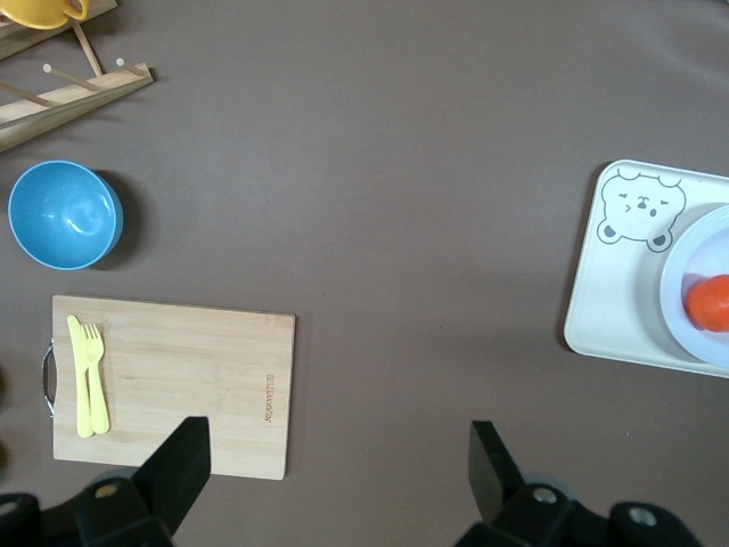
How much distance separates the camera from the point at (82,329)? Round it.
I'd estimate 23 inches.
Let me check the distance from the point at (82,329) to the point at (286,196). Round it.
The distance is about 13 inches.
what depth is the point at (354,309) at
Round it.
Roughly 24 inches from the viewpoint.
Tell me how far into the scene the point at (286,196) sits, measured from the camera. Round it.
That's 23 inches.
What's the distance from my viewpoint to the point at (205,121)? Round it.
I'd say 23 inches.
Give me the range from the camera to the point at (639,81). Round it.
23 inches, roughly.
